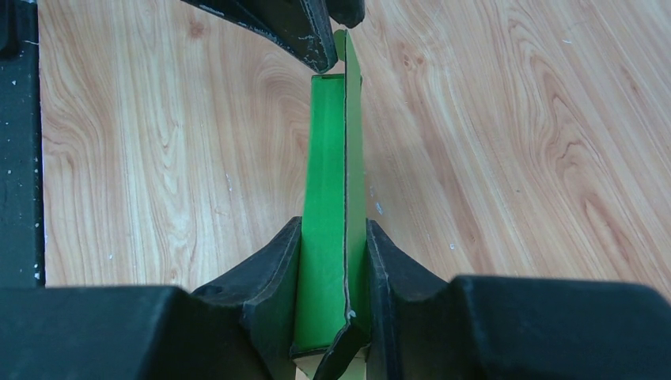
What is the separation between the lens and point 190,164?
231mm

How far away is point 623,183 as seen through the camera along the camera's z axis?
244 mm

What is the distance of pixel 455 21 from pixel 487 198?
6.01 inches

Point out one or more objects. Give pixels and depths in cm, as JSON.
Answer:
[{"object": "box", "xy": [332, 181], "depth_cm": 13.0}]

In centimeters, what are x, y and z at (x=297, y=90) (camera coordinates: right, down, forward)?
(-2.5, -7.3, 25.3)

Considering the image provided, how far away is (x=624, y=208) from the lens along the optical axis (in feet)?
0.780

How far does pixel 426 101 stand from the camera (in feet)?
0.838

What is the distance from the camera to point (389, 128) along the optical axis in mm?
247

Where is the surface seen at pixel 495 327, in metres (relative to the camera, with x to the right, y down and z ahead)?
(0.015, 0.013, 0.031)

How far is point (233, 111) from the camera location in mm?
245

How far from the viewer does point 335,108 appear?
5.99 inches

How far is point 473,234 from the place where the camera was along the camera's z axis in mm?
226

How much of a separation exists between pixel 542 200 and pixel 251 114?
0.706 ft

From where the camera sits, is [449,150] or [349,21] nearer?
[349,21]

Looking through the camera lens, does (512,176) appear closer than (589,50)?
Yes

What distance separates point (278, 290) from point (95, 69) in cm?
26.2

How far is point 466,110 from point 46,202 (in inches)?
11.69

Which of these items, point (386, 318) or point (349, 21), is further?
point (349, 21)
